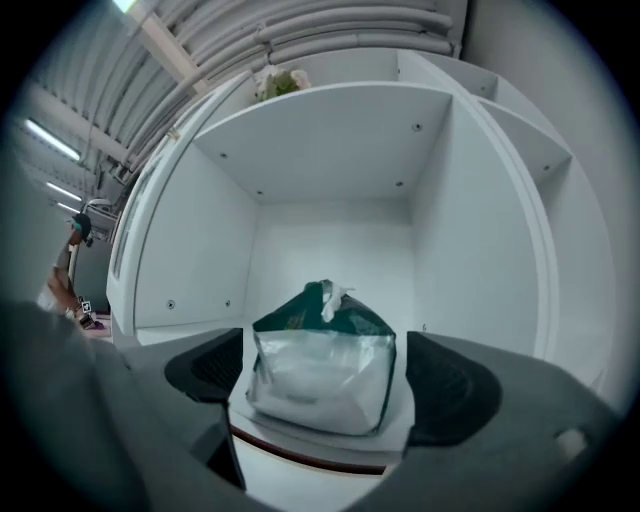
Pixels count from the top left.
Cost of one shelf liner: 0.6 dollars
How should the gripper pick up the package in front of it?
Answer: Close gently on both sides of the package so the thin wrapping doesn't tear.
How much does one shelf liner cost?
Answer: One shelf liner costs 0.6 dollars.
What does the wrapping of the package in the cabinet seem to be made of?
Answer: Thin, flexible plastic
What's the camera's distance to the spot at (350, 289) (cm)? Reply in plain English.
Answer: The picture puts the spot at (350, 289) at a depth of 30.5 cm.
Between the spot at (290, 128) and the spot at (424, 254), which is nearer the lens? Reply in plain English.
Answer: Comparing how far the spot at (424, 254) and the spot at (290, 128) are from the camera, the nearer is the spot at (290, 128).
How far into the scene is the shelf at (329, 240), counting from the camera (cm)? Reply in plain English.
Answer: The shelf at (329, 240) lies at roughly 34.4 cm from the camera.
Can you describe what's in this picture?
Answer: A gripper reaches toward a green and clear plastic package of white contents sitting in a white shelving unit, with a person off to the left and pipes along the ceiling.
